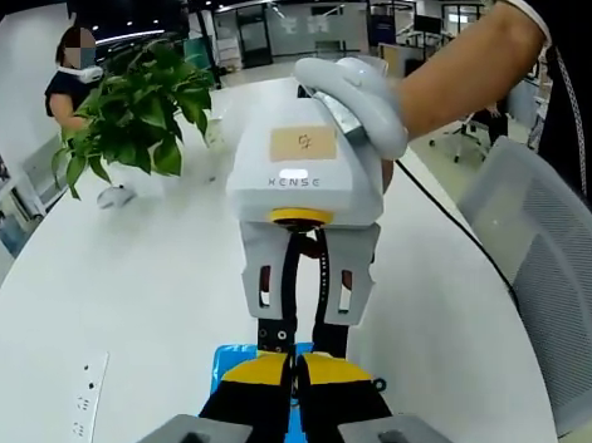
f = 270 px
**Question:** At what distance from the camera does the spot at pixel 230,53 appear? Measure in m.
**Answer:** 5.544 m.

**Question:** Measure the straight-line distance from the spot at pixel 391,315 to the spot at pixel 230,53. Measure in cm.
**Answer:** It's about 702.9 cm.

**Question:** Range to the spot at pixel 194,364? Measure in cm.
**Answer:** That's 26.6 cm.

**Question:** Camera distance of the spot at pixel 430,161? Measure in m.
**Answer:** 1.951 m or so.

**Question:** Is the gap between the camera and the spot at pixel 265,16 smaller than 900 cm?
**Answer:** yep

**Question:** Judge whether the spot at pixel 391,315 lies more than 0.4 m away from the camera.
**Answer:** nope

